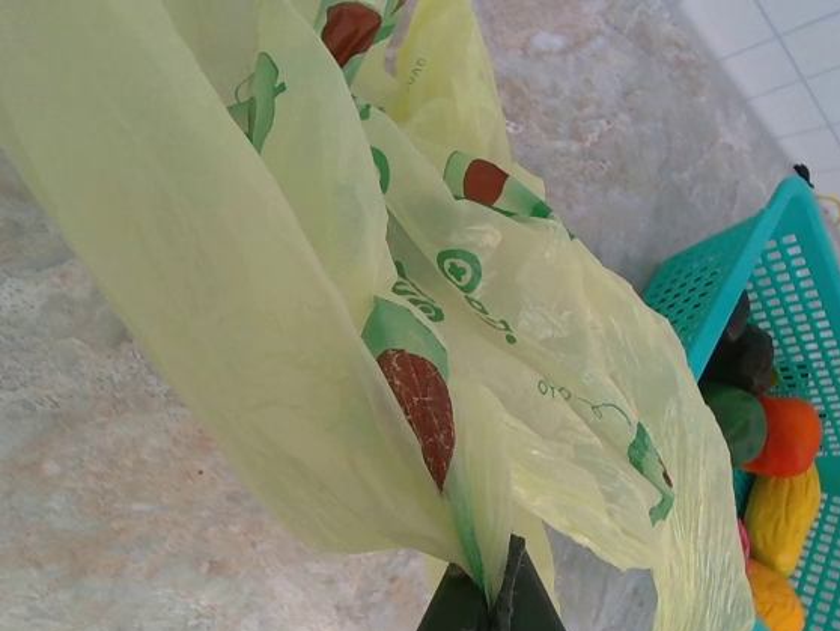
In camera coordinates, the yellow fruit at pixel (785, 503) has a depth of 50.0 cm.
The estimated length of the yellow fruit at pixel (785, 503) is 7.8 cm.
